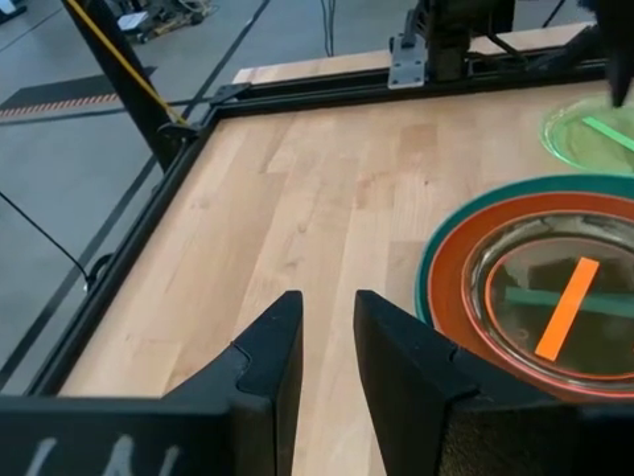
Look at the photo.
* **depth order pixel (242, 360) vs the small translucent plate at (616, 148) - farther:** the small translucent plate at (616, 148)
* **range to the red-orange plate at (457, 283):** 349 millimetres
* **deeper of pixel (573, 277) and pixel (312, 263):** pixel (312, 263)
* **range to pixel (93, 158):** 2877 millimetres
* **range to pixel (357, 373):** 363 millimetres
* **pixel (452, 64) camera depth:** 614 millimetres
